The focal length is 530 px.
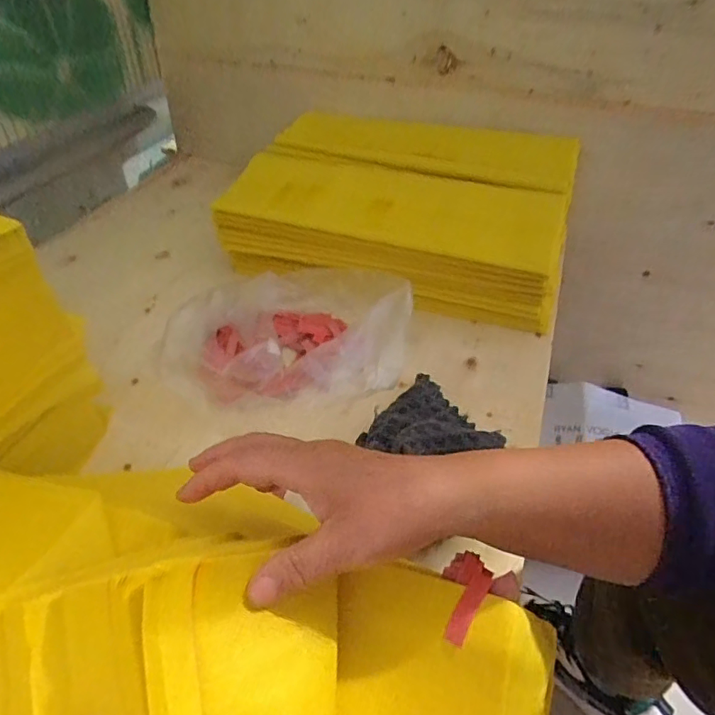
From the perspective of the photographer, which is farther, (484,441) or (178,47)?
(178,47)

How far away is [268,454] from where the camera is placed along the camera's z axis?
28.6 centimetres

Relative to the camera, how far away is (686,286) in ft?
2.469

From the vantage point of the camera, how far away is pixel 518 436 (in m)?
0.461

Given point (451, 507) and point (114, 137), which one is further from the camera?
point (114, 137)

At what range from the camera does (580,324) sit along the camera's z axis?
2.731 feet

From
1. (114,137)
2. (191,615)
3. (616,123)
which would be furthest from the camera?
(114,137)

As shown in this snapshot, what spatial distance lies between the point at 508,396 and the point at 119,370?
14.74 inches

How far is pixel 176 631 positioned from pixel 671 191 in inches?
30.07

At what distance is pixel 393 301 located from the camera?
0.475 metres

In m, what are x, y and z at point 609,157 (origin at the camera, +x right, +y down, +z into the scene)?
(0.331, -0.263, 0.694)

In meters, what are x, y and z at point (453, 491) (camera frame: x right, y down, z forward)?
(0.048, 0.068, 0.267)

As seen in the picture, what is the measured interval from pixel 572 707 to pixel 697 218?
64.9 centimetres

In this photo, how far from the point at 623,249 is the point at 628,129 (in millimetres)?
161

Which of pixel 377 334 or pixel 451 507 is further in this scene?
pixel 377 334

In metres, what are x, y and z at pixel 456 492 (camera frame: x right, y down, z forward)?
(0.050, 0.068, 0.267)

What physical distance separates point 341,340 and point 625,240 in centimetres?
50.3

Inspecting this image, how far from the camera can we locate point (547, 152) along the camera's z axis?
670 mm

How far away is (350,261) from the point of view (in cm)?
56.7

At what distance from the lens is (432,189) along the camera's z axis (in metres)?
0.591

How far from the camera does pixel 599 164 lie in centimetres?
69.6

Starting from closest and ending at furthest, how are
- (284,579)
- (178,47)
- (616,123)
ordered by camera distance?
(284,579) < (616,123) < (178,47)
